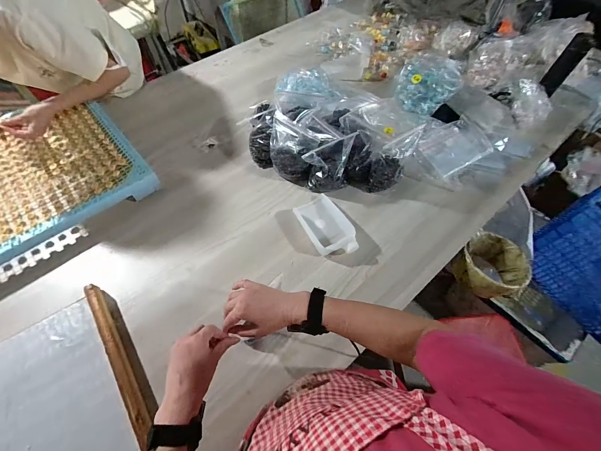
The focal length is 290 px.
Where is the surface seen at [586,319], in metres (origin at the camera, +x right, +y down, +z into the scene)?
(1.209, 0.398, 1.236)

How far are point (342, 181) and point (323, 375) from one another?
1.715ft

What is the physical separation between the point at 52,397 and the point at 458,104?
1392 mm

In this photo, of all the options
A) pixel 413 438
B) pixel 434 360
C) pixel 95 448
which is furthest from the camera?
pixel 95 448

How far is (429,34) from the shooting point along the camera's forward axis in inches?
47.94

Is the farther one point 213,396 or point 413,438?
point 213,396

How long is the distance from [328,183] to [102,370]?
0.674 meters

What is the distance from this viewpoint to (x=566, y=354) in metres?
1.127

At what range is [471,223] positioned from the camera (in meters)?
0.791

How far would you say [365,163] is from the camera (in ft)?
2.693

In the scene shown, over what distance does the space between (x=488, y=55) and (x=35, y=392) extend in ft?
5.098

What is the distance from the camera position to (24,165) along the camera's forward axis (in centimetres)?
86.4

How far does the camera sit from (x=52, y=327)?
2.137ft

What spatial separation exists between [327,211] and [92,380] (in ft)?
2.133

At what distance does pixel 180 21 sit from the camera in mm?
2153

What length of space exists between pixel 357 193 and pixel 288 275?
32.8cm

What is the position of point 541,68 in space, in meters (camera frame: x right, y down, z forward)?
(0.809, -0.526, 0.982)

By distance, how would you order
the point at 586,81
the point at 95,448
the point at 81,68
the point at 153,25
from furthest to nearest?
the point at 153,25 → the point at 586,81 → the point at 81,68 → the point at 95,448

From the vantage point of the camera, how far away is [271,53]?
1.200 metres

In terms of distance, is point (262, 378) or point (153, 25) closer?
point (262, 378)

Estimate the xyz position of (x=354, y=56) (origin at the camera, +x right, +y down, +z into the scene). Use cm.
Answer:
(20.6, -64.0, 111.2)

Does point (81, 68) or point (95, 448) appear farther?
point (81, 68)

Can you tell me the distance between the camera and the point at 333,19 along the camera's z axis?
1279 mm
